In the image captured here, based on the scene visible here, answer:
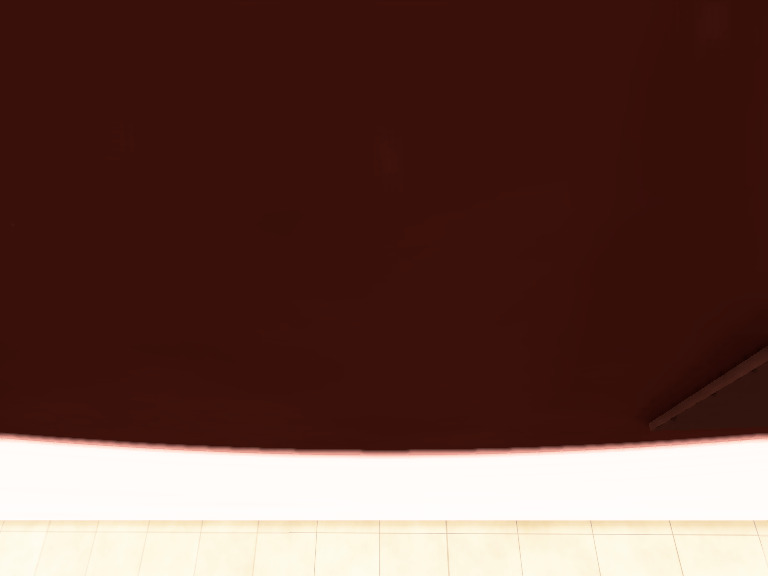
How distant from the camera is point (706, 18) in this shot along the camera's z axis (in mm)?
125

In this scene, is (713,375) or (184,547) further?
(184,547)

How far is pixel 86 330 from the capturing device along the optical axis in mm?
331

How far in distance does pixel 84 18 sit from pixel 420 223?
13.8cm

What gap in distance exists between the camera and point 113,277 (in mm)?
259

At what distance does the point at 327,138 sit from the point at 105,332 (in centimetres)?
26.4

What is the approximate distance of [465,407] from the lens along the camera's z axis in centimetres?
55.5

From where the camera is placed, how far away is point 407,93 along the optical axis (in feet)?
0.483

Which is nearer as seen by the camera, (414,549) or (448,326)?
(448,326)

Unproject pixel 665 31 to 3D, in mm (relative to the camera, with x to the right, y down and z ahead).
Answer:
(79, -72, 129)

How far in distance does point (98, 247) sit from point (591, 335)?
32.1cm

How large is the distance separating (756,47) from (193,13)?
0.524ft

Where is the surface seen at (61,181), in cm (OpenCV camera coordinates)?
(-13.0, -4.3, 18.5)

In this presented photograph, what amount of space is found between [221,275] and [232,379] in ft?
0.718

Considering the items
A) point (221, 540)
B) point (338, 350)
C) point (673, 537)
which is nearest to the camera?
point (338, 350)

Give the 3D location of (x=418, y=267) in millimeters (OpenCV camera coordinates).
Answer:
(19, -11, 248)

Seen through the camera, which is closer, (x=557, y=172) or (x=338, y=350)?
(x=557, y=172)

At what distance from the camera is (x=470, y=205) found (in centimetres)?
20.0

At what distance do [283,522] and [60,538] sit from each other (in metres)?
1.237

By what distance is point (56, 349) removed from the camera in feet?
1.205

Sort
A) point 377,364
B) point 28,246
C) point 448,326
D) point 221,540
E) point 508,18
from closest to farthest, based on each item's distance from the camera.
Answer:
1. point 508,18
2. point 28,246
3. point 448,326
4. point 377,364
5. point 221,540

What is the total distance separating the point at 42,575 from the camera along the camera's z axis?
2.317 m

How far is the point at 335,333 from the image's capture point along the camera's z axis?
336 millimetres
